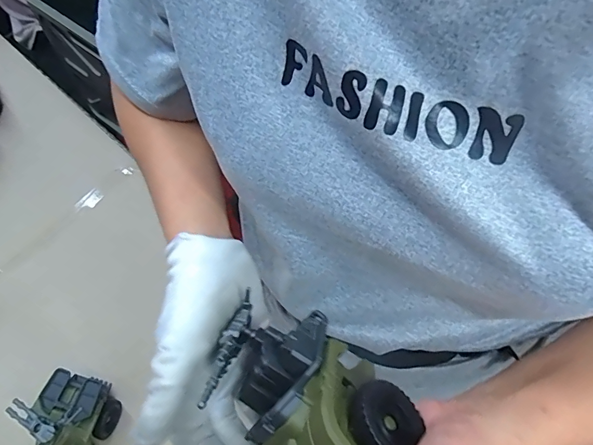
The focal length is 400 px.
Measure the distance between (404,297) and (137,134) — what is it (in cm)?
24.2

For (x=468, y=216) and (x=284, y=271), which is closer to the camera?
(x=468, y=216)

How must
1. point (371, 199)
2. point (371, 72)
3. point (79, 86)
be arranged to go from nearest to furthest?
point (371, 72), point (371, 199), point (79, 86)

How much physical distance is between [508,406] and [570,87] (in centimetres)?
16.2

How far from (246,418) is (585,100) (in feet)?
0.871

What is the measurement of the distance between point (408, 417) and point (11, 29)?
1.523 metres

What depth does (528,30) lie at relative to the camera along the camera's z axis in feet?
0.532

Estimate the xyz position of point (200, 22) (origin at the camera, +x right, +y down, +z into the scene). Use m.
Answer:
(-0.051, -0.107, 0.208)

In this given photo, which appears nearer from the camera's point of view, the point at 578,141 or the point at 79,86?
the point at 578,141

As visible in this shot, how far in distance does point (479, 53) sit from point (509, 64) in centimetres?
1.3

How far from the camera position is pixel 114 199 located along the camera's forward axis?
0.691m

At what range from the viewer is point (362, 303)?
0.282 meters

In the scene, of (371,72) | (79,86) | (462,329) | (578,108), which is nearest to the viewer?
(578,108)

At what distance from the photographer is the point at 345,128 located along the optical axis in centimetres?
20.1

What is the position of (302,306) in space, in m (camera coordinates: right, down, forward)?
(0.004, 0.067, 0.318)

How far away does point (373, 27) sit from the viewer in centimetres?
18.4

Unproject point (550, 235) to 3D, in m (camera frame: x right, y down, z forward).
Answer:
(0.108, 0.006, 0.183)

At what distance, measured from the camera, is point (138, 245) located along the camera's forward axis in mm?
766

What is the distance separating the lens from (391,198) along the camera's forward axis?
210mm

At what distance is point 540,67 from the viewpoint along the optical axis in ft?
0.538

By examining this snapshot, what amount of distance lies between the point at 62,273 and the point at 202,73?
0.607 meters

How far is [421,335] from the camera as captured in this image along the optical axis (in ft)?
0.932

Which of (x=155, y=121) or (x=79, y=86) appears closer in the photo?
(x=155, y=121)
